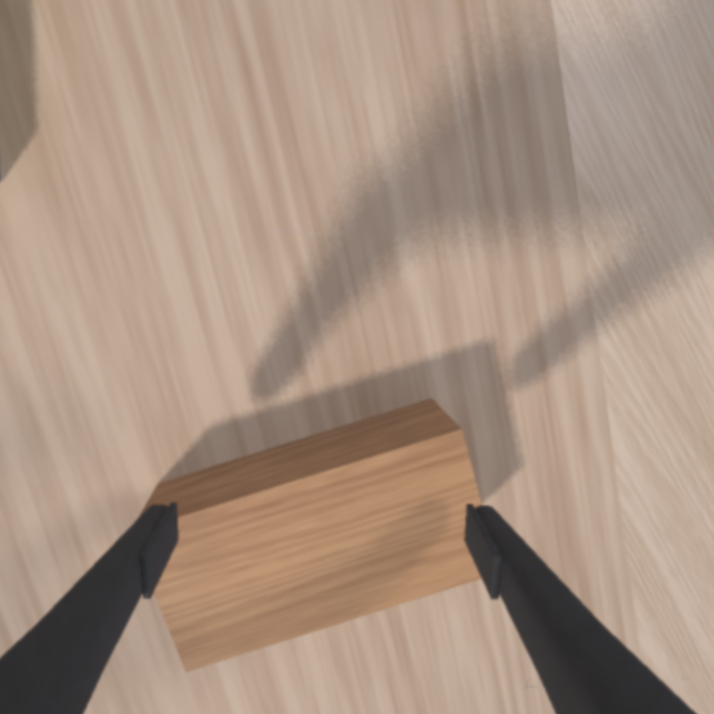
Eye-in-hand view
What's the camera's distance to the point at (469, 576), in inches? Tell me briefly.
It's 7.2 inches away.
How far is the point at (710, 294) to the point at (16, 588), in inches? Tell me briefly.
~11.8 inches
Estimate the true distance between the point at (429, 181) and the block at (317, 533). Use inches. Tell me briefly.
It comes to 5.1 inches.
what is distance of the point at (16, 588) to the camera
Use inches. Tell me briefly.
Estimated at 7.9 inches.
